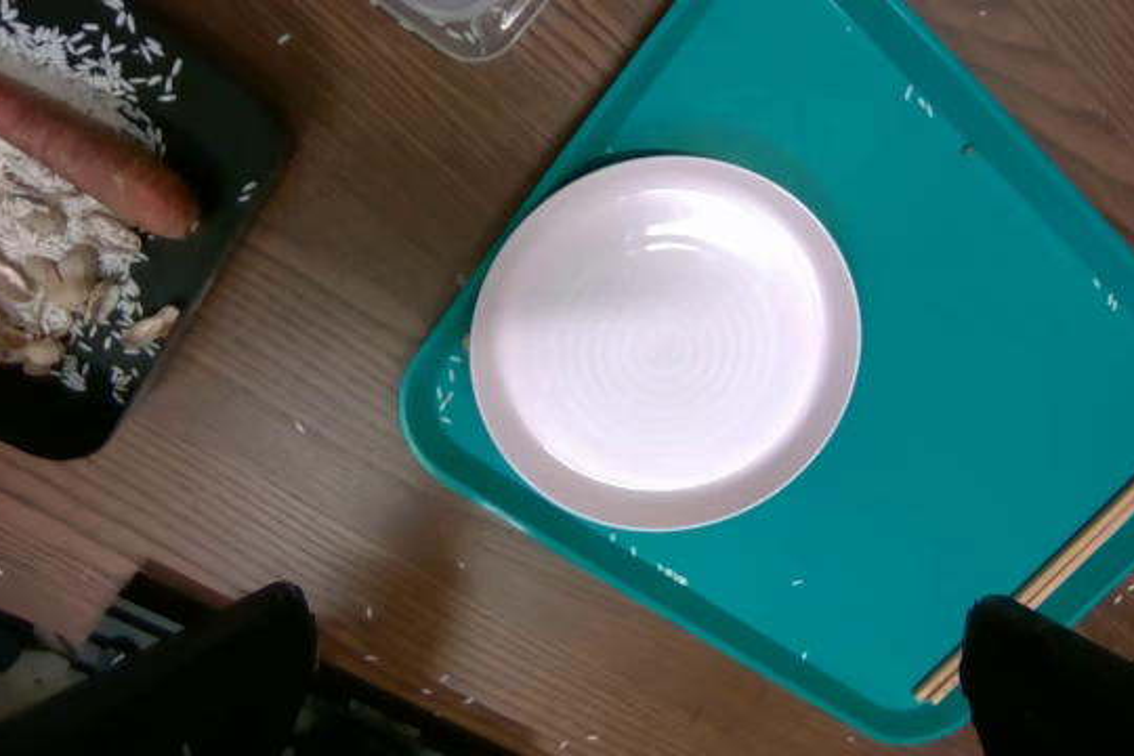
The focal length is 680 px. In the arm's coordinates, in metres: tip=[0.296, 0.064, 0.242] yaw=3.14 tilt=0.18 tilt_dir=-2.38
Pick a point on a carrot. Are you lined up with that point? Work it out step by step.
Carrot: pixel (114, 171)
Where the gripper would land: (574, 284)
Gap right in the picture ≈ -0.176 m
Gap up in the picture ≈ 0.053 m
Picture right, in the arm's axes = (cos(yaw), sin(yaw)) = (cos(3.14), sin(3.14)) = (-1.000, 0.002)
Picture up, in the arm's axes = (-sin(yaw), cos(yaw)) = (-0.002, -1.000)
Move = gap right × picture right + gap up × picture up = -0.176 × (-1.000, 0.002) + 0.053 × (-0.002, -1.000) = (0.176, -0.053) m
Goal = tip + move = (0.296, 0.064) + (0.176, -0.053) = (0.472, 0.011) m
Length of the move = √(0.176² + (-0.053)²) = 0.184 m
Lined up (within 0.02 m)? 0.184 ≥ 0.02, so no
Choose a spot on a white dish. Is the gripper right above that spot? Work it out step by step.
White dish: pixel (668, 326)
Where the gripper would land: (574, 284)
Gap right in the picture ≈ 0.046 m
Gap up in the picture ≈ -0.022 m
Picture right, in the arm's axes = (cos(yaw), sin(yaw)) = (cos(3.14), sin(3.14)) = (-1.000, 0.002)
Picture up, in the arm's axes = (-sin(yaw), cos(yaw)) = (-0.002, -1.000)
Move = gap right × picture right + gap up × picture up = 0.046 × (-1.000, 0.002) + (-0.022) × (-0.002, -1.000) = (-0.046, 0.022) m
Goal = tip + move = (0.296, 0.064) + (-0.046, 0.022) = (0.250, 0.086) m
Length of the move = √((-0.046)² + 0.022²) = 0.051 m
Lined up (within 0.02 m)? 0.051 ≥ 0.02, so no
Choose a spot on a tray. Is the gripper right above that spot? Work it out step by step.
Tray: pixel (1042, 364)
Where the gripper would land: (574, 284)
Gap right in the picture ≈ 0.255 m
Gap up in the picture ≈ -0.048 m
Picture right, in the arm's axes = (cos(yaw), sin(yaw)) = (cos(3.14), sin(3.14)) = (-1.000, 0.002)
Picture up, in the arm's axes = (-sin(yaw), cos(yaw)) = (-0.002, -1.000)
Move = gap right × picture right + gap up × picture up = 0.255 × (-1.000, 0.002) + (-0.048) × (-0.002, -1.000) = (-0.255, 0.049) m
Goal = tip + move = (0.296, 0.064) + (-0.255, 0.049) = (0.041, 0.113) m
Length of the move = √((-0.255)² + 0.049²) = 0.260 m
Lined up (within 0.02 m)? 0.260 ≥ 0.02, so no
